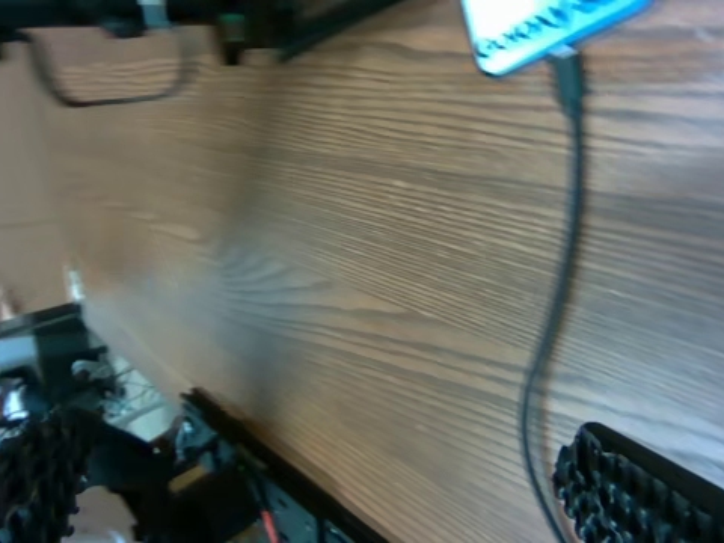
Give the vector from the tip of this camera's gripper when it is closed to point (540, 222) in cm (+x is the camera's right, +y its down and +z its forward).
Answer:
(9.2, -5.8, 14.7)

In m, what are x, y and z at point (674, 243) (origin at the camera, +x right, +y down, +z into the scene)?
(0.128, -0.011, 0.206)

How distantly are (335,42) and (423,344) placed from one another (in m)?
0.196

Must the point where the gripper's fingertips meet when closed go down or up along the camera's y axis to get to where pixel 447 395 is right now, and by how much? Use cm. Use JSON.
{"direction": "down", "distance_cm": 4.3}

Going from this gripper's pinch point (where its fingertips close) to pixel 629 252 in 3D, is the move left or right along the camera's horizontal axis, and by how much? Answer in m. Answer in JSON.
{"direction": "right", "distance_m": 0.121}

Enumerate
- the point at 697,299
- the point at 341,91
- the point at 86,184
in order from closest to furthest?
the point at 697,299 < the point at 341,91 < the point at 86,184

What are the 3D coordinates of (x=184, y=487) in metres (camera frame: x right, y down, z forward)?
(-0.160, 0.195, 0.432)

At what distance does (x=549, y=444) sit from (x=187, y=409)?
1.392 ft

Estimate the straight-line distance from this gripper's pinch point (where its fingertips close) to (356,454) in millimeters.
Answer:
313

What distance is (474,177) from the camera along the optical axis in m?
0.260

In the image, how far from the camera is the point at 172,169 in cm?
48.6

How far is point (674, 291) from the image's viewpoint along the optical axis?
21.0 cm

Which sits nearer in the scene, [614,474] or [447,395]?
[614,474]

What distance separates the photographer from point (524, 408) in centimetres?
27.3

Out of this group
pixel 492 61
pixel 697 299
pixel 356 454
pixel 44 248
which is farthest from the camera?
pixel 44 248

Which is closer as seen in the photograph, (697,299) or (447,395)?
(697,299)

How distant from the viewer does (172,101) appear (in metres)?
0.454

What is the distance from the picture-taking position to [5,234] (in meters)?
0.750

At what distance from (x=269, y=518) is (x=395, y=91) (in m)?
0.384

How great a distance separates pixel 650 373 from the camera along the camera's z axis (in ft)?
0.735

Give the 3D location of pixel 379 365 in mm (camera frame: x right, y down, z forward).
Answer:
(12, 66, 345)

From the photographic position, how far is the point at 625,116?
0.206 metres

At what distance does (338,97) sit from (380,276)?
0.388 feet

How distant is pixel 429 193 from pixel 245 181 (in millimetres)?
186

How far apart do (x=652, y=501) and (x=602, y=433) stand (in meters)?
0.015

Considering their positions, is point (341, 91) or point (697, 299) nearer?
point (697, 299)

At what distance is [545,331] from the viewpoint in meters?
0.254
